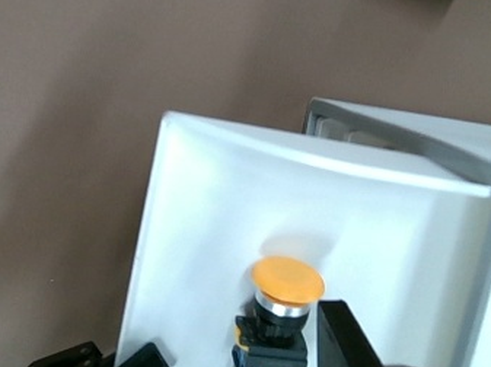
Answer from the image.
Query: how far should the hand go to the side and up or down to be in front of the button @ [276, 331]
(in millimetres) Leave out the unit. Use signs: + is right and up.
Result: 56, -66
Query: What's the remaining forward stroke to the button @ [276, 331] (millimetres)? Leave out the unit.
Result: 111
